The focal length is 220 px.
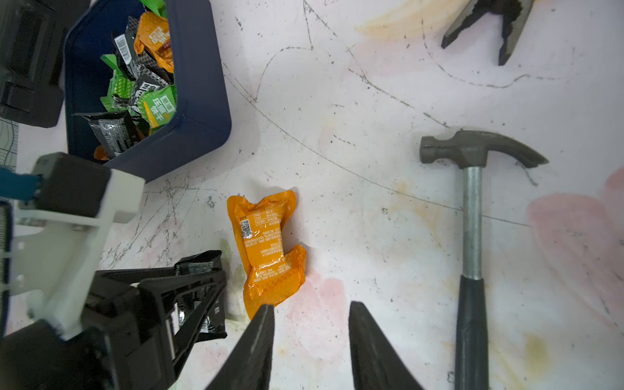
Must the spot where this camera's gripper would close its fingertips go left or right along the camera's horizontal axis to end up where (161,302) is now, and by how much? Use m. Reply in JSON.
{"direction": "left", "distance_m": 0.096}

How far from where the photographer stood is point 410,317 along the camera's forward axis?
15.8cm

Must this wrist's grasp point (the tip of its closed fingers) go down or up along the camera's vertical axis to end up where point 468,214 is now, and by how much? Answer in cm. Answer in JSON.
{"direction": "up", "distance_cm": 3.7}

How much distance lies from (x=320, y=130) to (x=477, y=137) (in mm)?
113

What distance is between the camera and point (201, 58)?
0.218 meters

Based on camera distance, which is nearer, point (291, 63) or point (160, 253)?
point (291, 63)

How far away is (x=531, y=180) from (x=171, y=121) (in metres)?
0.265

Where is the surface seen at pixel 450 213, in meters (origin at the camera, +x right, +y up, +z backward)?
(0.100, -0.014, -0.153)

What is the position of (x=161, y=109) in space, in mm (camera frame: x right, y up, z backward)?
(-147, 77, -218)

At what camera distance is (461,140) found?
0.463 feet

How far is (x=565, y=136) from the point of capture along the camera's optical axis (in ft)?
0.435

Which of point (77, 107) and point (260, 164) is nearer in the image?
point (260, 164)

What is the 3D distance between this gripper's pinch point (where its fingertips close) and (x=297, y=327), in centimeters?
11.3

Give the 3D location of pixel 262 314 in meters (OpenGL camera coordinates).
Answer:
(-0.018, -0.045, -0.085)

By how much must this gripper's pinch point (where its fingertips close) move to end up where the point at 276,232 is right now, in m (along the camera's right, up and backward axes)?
(-0.027, 0.020, -0.082)

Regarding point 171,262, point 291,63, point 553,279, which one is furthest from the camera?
point 171,262

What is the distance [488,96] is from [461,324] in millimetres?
141

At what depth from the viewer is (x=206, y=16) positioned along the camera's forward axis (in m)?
0.245

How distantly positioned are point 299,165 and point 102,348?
16.6cm

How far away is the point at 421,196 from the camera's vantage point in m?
0.161

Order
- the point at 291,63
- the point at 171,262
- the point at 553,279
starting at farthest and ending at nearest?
the point at 171,262, the point at 291,63, the point at 553,279

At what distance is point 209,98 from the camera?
212mm

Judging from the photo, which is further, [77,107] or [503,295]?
[77,107]

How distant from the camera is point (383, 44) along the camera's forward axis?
17.9 cm

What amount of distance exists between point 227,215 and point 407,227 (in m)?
0.173

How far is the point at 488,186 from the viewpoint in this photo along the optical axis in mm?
146
